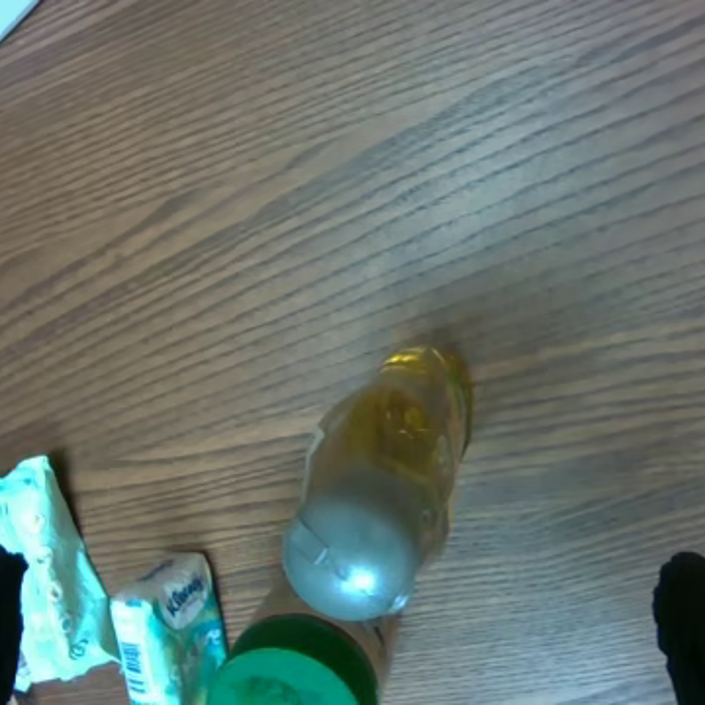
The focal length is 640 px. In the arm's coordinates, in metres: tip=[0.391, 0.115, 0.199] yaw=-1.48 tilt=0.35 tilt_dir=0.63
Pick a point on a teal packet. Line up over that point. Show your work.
Teal packet: pixel (10, 512)
Spot straight below the gripper: (402, 461)
Error right in the image ≈ -0.213 m
Error up in the image ≈ -0.078 m
Image right, in the arm's axes = (cos(yaw), sin(yaw)) = (cos(-1.48), sin(-1.48)) = (0.091, -0.996)
Image up, in the arm's axes = (-sin(yaw), cos(yaw)) = (0.996, 0.091)
Move = error right × image right + error up × image up = -0.213 × (0.091, -0.996) + (-0.078) × (0.996, 0.091) = (-0.097, 0.205) m
Target = tip + move = (0.391, 0.115) + (-0.097, 0.205) = (0.294, 0.320) m
Distance to move = √((-0.097)² + 0.205²) = 0.227 m
Lined up before the move (within 0.02 m)? 0.227 ≥ 0.02, so no
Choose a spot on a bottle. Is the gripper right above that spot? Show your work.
Bottle: pixel (367, 531)
Spot straight below the gripper: (402, 461)
Error right in the image ≈ -0.006 m
Error up in the image ≈ -0.011 m
Image right, in the arm's axes = (cos(yaw), sin(yaw)) = (cos(-1.48), sin(-1.48)) = (0.091, -0.996)
Image up, in the arm's axes = (-sin(yaw), cos(yaw)) = (0.996, 0.091)
Move = error right × image right + error up × image up = -0.006 × (0.091, -0.996) + (-0.011) × (0.996, 0.091) = (-0.012, 0.005) m
Target = tip + move = (0.391, 0.115) + (-0.012, 0.005) = (0.379, 0.120) m
Distance to move = √((-0.012)² + 0.005²) = 0.013 m
Lined up (within 0.02 m)? 0.013 < 0.02, so yes
